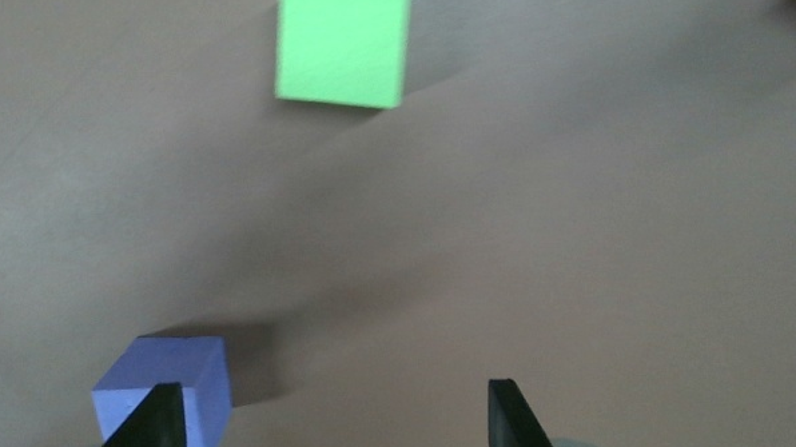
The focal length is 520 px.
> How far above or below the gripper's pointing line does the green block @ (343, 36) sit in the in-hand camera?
up: 5.0 inches
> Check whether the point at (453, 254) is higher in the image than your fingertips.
yes
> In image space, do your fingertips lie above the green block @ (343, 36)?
no
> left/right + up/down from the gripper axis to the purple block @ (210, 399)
left: 3.5 inches, down: 3.2 inches
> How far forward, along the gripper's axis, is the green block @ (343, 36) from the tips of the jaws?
about 3.8 inches
